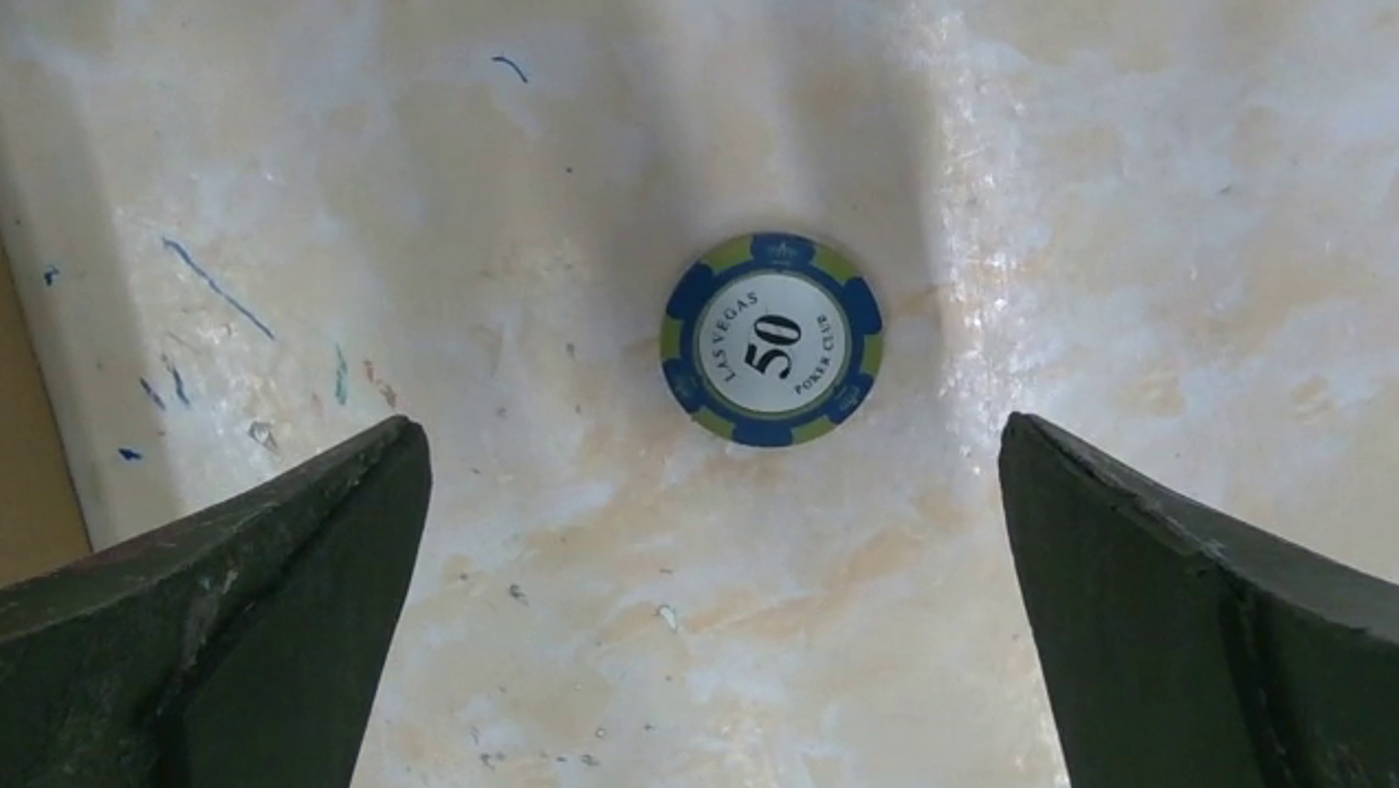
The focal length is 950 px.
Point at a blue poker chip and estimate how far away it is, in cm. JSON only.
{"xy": [775, 313], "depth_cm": 17.0}
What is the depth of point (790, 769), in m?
0.201
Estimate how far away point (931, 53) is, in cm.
15.8
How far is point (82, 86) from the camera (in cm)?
15.6
